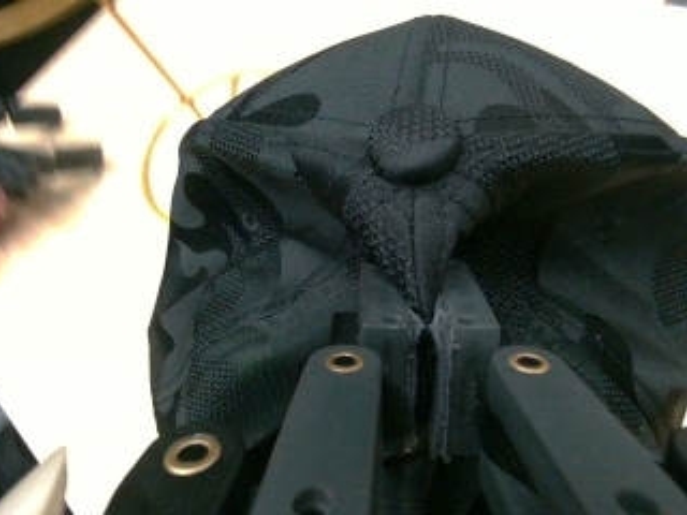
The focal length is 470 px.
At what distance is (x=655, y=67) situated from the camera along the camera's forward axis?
0.951 feet

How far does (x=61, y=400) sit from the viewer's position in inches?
13.18

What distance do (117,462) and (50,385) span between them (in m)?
0.09

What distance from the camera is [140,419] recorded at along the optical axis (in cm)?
30.9

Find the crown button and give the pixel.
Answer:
[413,142]

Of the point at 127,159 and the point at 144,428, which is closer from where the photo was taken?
the point at 144,428

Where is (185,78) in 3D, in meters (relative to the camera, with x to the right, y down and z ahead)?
(-0.146, -0.167, 0.442)

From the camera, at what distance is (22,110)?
0.43 meters

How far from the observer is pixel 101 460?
12.00 inches

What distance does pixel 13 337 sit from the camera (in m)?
0.37

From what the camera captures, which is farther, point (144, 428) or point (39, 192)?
point (39, 192)

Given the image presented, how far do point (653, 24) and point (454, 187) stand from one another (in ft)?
1.05

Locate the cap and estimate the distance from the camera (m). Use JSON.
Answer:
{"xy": [432, 215], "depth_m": 0.088}

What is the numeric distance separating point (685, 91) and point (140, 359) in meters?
0.40

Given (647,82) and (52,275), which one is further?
(52,275)

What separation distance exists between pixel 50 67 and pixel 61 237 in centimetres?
24.0

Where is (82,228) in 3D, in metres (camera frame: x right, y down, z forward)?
(-0.217, -0.024, 0.400)

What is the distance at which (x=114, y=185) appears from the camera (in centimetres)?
41.0

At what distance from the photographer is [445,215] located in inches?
3.45
